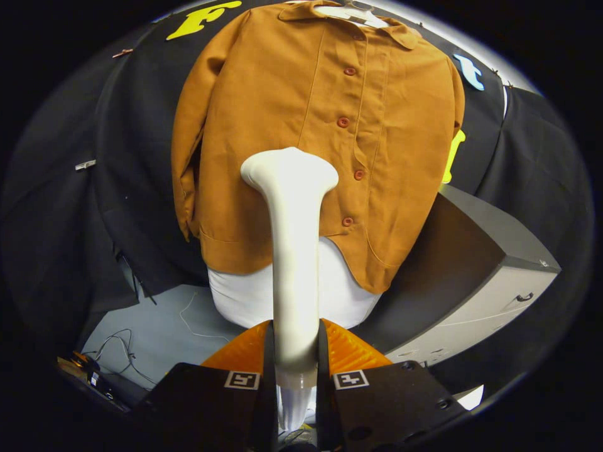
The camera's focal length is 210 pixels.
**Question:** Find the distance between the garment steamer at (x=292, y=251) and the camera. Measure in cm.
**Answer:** 12.6 cm

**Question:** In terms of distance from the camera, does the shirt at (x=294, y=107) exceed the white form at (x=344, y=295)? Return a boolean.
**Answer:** false

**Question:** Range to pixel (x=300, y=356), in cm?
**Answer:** 10.1 cm

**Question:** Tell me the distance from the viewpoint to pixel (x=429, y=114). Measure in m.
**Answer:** 0.215 m

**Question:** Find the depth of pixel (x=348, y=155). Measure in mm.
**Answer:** 251 mm

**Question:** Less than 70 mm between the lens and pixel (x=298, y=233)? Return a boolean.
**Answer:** false

